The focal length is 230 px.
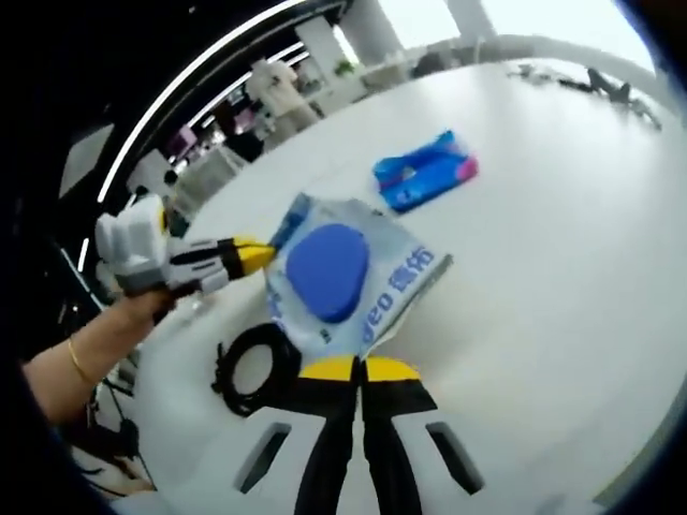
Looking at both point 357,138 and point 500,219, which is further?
point 357,138

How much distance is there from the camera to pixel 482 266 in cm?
17.0

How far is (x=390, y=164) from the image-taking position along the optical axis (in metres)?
0.259

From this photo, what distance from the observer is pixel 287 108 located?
2.032 metres

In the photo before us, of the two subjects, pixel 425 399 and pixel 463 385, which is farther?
pixel 463 385

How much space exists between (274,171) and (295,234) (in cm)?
47.4

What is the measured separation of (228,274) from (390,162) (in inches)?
8.81

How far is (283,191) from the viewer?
47.2 cm

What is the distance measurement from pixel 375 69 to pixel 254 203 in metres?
2.979

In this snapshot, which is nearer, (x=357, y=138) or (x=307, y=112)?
(x=357, y=138)

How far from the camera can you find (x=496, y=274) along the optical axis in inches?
6.28

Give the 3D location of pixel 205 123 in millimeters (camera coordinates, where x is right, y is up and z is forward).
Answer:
(-3546, 3176, 3915)

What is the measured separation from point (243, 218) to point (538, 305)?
563 mm

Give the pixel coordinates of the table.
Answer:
[558, 247]

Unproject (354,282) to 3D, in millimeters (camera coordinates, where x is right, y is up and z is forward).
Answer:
(1, -18, 156)

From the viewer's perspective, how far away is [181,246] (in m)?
0.202

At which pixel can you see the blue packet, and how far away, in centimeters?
(425,171), 26.1 centimeters

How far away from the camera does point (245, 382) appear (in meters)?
0.199

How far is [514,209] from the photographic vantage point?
7.29 inches
